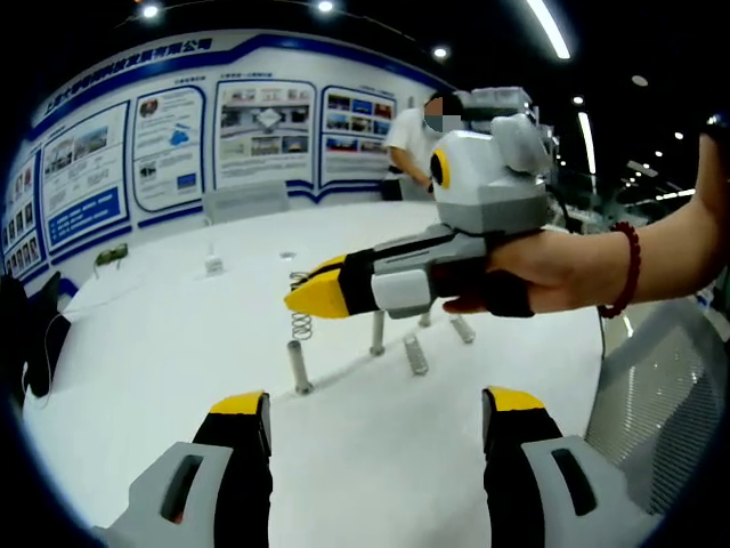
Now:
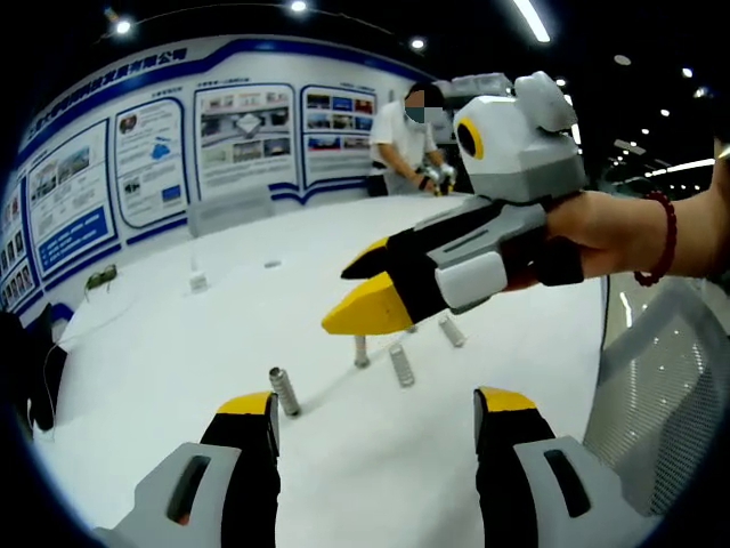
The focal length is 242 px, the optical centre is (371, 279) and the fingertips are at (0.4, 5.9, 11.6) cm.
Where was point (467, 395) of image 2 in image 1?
[475, 389]
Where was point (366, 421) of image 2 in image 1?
[379, 404]
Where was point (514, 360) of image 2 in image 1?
[521, 359]
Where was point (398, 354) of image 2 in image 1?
[412, 344]
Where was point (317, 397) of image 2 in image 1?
[329, 378]
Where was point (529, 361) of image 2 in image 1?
[534, 362]
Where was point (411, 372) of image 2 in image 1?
[424, 361]
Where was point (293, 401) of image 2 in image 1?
[304, 378]
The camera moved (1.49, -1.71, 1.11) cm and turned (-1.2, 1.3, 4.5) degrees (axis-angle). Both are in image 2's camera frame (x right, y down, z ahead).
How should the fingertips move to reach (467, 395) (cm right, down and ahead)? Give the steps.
Same point in image 1: (475, 389)
Lens distortion: too large to triangulate
Depth by eye ~ 20.4 cm
Right of the camera ~ 9.4 cm
Down from the camera ~ 11.3 cm
Offset = (right, down, depth) - fingertips = (9.4, 11.3, 20.4) - (0.4, 5.9, 11.6) = (9.0, 5.4, 8.8) cm
Is that point where the fingertips would close? no
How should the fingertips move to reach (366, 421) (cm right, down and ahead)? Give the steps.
Same point in image 1: (379, 404)
Lens distortion: too large to triangulate
Depth by eye ~ 18.8 cm
Right of the camera ~ -0.4 cm
Down from the camera ~ 12.6 cm
Offset = (right, down, depth) - fingertips = (-0.4, 12.6, 18.8) - (0.4, 5.9, 11.6) = (-0.8, 6.7, 7.2) cm
Is that point where the fingertips would close? no
